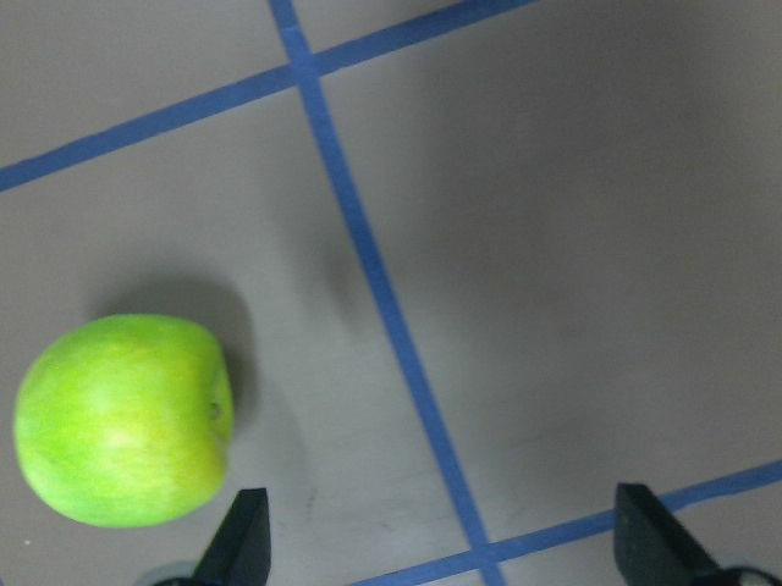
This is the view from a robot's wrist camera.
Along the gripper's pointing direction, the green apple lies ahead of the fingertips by 4.0 cm.
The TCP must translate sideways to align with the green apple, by 10.8 cm left.
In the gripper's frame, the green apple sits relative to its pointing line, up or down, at 0.8 cm up.
